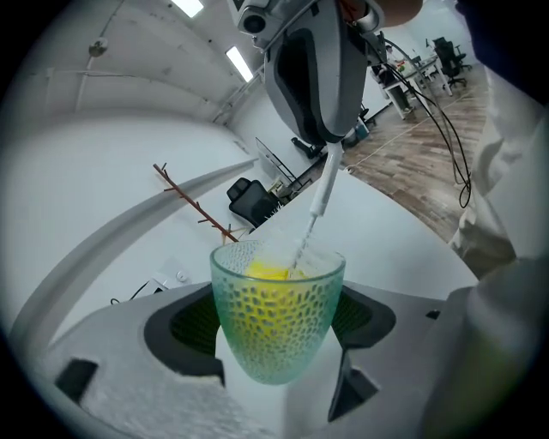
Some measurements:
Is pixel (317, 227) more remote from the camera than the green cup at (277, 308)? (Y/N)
Y
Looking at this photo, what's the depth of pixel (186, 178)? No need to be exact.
113 cm
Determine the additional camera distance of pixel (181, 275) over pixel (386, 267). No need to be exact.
24 cm
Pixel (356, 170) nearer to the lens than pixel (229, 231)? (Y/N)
N
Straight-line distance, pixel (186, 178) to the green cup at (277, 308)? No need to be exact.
145 cm
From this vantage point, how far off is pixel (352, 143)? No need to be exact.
253 cm
